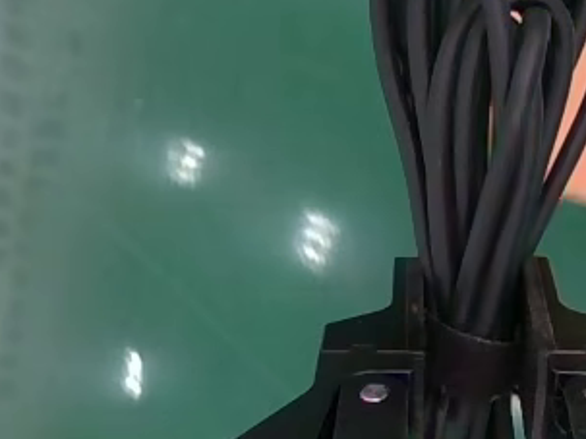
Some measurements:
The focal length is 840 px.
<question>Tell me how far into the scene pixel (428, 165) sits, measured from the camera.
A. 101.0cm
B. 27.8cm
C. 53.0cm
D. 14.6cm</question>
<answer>D. 14.6cm</answer>
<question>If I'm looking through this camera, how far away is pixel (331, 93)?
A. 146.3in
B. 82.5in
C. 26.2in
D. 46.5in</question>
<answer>C. 26.2in</answer>
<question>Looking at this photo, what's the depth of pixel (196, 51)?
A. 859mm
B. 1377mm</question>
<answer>A. 859mm</answer>
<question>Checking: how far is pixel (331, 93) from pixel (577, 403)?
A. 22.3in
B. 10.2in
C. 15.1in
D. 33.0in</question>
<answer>A. 22.3in</answer>
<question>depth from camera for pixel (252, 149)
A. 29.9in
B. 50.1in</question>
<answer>A. 29.9in</answer>
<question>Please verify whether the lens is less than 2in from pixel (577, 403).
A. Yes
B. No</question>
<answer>B. No</answer>
